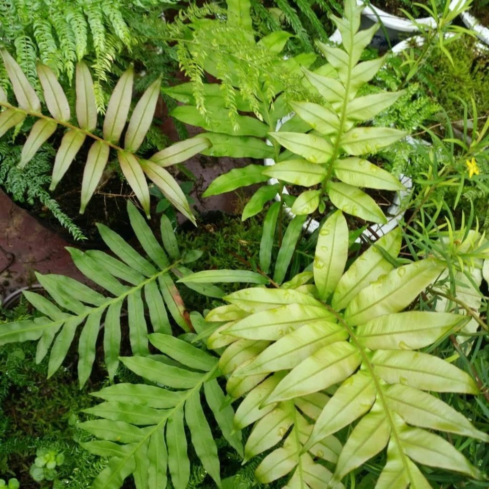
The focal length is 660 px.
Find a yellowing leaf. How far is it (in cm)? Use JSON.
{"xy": [391, 291], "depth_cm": 45.4}
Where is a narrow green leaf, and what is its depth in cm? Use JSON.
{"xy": [279, 321], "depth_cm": 45.1}
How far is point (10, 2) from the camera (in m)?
0.471
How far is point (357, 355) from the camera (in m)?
0.447
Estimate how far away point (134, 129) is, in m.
0.478
